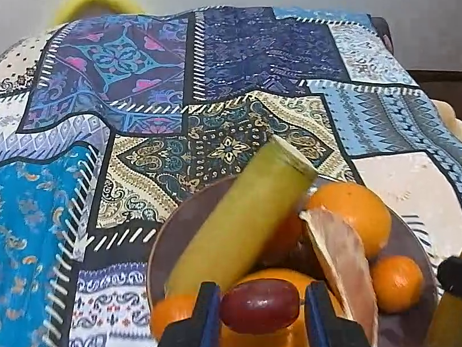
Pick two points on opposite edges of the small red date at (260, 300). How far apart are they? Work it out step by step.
True size ~ 1.9 cm
Edges: (260, 278), (260, 334)
Size in pixels = 334 - 278 = 56 px
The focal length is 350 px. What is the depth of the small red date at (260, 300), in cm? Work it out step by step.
Depth = focal length * true size / size in pixels = 350 * 1.9 / 56 = 11.9 cm
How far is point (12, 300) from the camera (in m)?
0.189
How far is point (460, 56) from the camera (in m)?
1.777
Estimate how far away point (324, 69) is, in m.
0.437
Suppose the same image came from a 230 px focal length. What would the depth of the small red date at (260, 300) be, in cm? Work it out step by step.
Depth = focal length * true size / size in pixels = 230 * 1.9 / 56 = 7.8 cm
